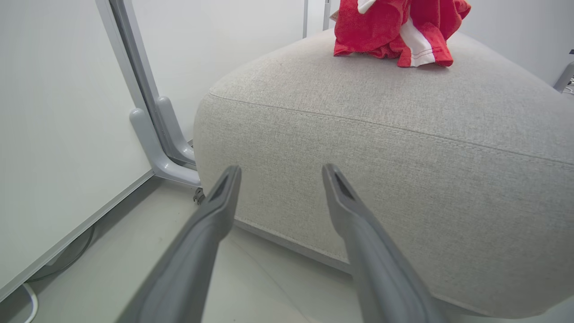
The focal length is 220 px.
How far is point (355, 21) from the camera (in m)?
0.324
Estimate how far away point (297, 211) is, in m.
0.311
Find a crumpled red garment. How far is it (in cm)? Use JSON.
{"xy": [372, 31], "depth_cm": 32.1}
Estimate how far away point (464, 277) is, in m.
0.245
